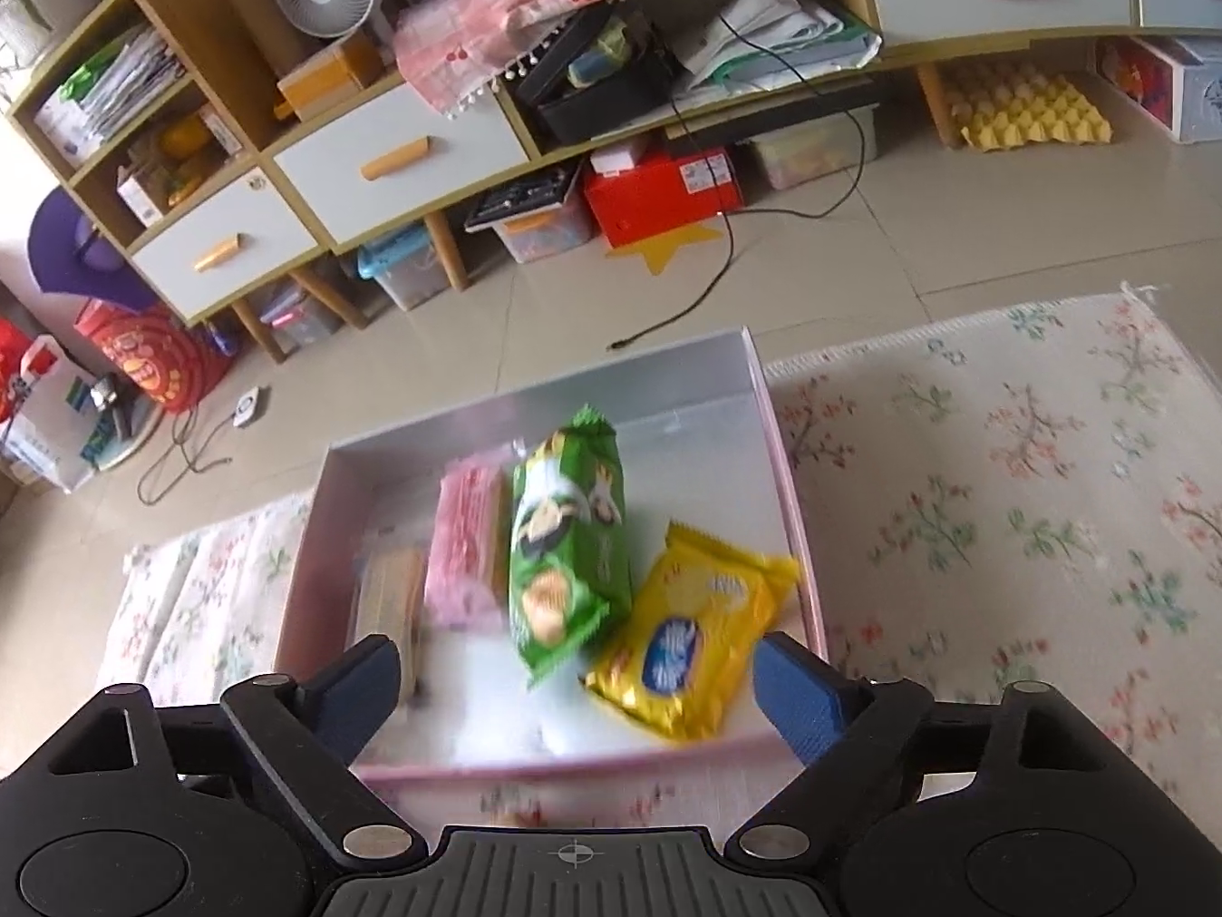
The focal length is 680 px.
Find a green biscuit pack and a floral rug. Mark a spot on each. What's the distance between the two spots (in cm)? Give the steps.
Green biscuit pack: pixel (568, 550), depth ≈ 26.9 cm
Floral rug: pixel (1031, 509), depth ≈ 25.0 cm
Difference in the image plane ≈ 20.4 cm
Depth difference = 26.9 - 25.0 = 1.9 cm
Straight-line distance = √(difference in the image plane² + depth difference²) = √(20.4² + 1.9²) = 20.5 cm
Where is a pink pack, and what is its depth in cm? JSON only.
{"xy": [469, 554], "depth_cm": 31.9}
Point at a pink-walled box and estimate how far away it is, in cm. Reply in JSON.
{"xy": [786, 491], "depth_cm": 26.2}
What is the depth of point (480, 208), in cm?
102.1
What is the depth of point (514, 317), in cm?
105.0
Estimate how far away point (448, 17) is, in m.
0.79
